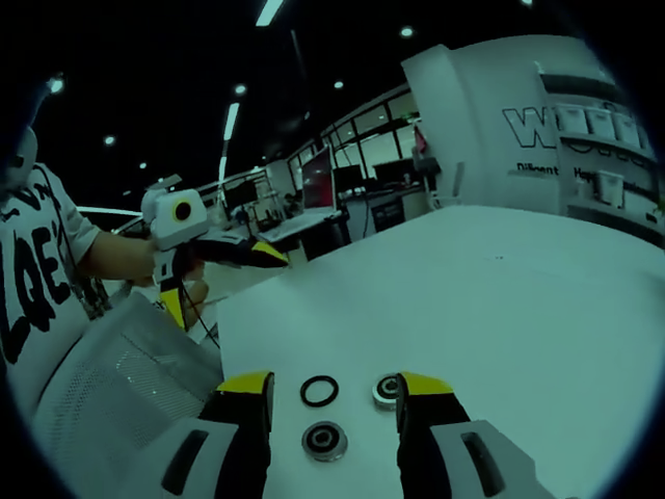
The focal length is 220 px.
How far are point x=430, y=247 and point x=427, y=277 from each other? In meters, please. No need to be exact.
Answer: 0.17 m
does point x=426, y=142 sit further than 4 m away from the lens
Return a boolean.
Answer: false
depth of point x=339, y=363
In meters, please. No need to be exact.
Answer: 0.27 m
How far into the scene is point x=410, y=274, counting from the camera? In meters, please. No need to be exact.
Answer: 0.45 m
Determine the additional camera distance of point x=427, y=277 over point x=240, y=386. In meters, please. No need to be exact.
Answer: 0.34 m
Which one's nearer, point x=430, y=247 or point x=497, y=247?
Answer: point x=497, y=247
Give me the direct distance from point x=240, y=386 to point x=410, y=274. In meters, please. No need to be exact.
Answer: 0.43 m
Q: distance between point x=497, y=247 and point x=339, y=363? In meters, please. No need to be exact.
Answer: 0.49 m
